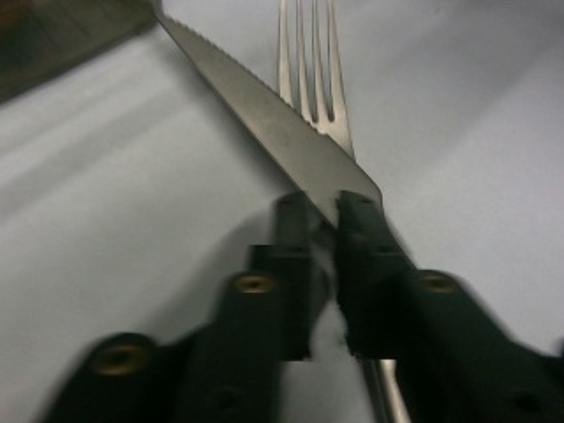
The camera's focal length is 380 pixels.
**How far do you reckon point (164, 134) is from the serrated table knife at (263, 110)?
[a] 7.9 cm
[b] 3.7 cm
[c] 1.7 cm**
[b] 3.7 cm

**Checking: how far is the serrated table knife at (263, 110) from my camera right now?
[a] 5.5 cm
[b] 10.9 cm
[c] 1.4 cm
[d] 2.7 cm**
[b] 10.9 cm

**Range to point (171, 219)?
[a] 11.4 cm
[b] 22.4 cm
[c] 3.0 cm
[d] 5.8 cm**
[a] 11.4 cm

